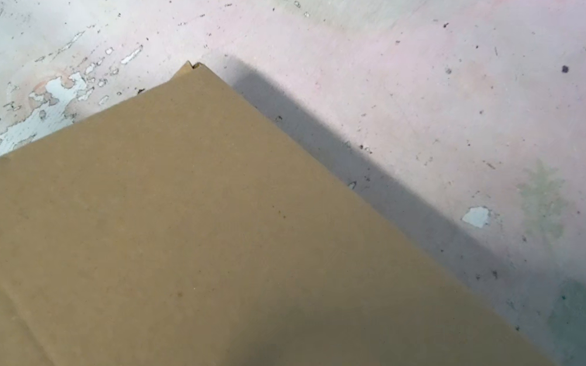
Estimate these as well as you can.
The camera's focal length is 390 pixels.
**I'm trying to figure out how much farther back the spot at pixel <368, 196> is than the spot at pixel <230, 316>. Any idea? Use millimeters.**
81 millimeters

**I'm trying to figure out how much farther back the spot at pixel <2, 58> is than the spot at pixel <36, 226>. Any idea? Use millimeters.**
120 millimeters

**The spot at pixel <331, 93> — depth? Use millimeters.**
222 millimeters

